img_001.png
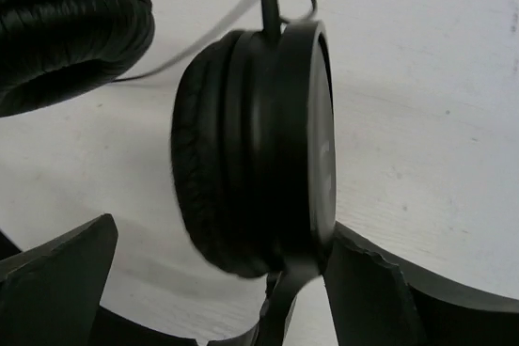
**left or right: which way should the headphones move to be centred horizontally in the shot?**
right

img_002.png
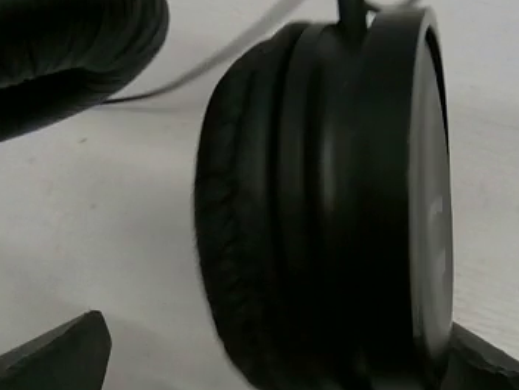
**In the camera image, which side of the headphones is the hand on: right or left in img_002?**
right

